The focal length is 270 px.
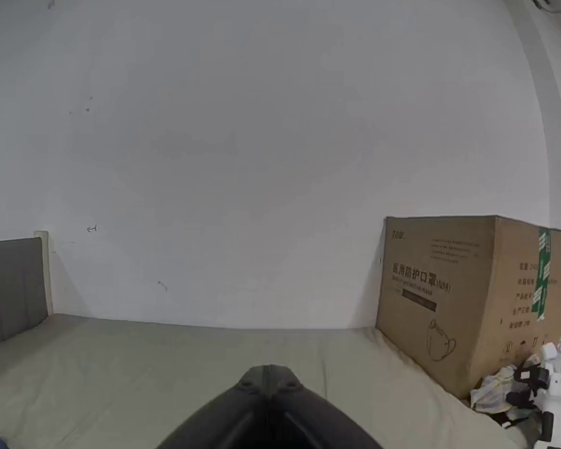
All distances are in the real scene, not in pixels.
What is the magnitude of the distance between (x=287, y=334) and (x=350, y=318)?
29.3 cm

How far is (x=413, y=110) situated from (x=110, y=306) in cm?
161.1

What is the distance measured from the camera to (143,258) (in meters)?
1.00

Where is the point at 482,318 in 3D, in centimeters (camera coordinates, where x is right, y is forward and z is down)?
(51.0, 53.5, 21.7)

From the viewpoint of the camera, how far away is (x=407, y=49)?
1.12m

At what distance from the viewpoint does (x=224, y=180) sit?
1042 millimetres

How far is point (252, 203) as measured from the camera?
1055 millimetres

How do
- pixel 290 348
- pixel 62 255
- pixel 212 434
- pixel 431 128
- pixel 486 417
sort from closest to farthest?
pixel 212 434 < pixel 486 417 < pixel 290 348 < pixel 62 255 < pixel 431 128

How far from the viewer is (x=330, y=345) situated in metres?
0.90

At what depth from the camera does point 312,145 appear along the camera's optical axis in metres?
1.08

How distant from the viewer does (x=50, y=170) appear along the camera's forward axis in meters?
0.95

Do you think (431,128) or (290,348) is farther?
(431,128)

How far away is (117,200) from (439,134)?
1.47 m

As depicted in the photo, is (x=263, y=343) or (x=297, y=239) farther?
(x=297, y=239)

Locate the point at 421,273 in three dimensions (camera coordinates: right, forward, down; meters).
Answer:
(0.480, 0.842, 0.154)

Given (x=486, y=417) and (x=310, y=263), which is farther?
(x=310, y=263)

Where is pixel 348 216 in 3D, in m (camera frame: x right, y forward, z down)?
(0.279, 1.101, -0.036)

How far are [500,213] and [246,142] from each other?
135.0 centimetres

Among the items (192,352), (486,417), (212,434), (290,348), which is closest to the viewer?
(212,434)

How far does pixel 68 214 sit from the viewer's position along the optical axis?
96.0cm

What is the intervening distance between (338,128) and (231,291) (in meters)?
0.80

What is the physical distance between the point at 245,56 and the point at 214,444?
50.20 inches

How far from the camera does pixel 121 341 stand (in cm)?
77.9
